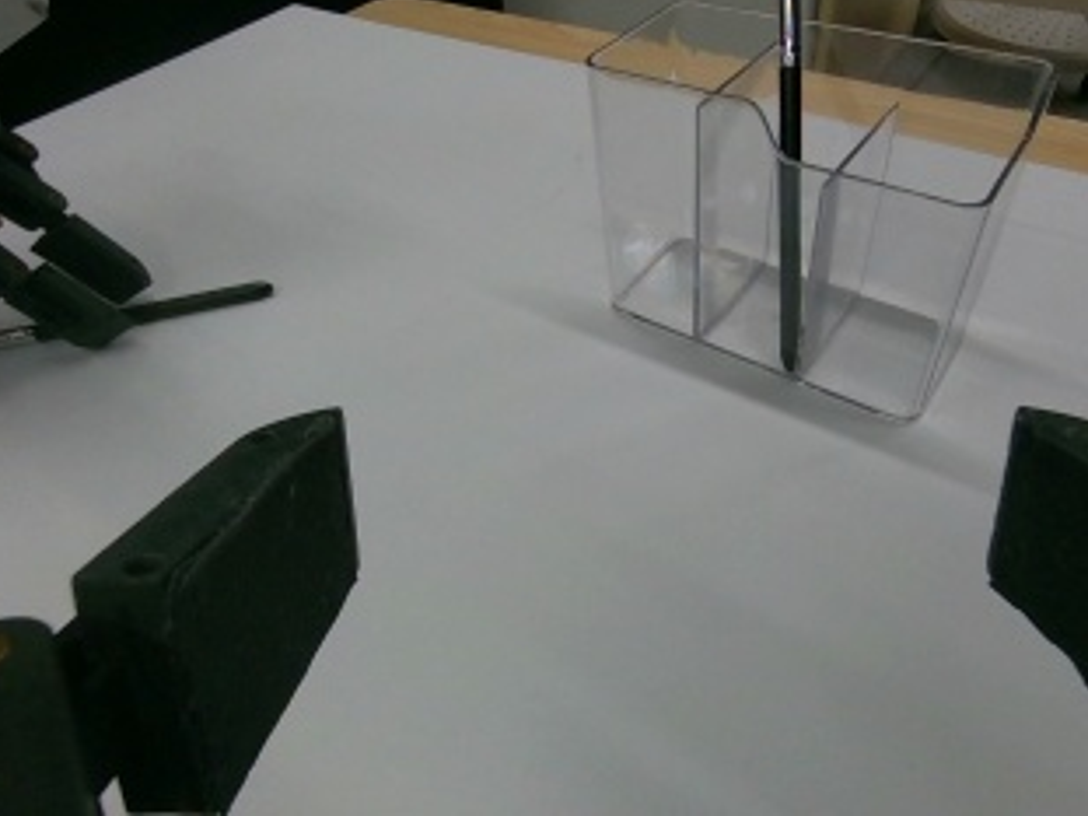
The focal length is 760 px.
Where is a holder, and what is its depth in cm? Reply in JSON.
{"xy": [921, 110], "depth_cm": 24.2}
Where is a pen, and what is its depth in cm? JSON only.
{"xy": [253, 292], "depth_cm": 33.2}
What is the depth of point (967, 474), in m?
0.240
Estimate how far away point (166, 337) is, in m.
0.320
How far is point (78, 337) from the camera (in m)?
0.308
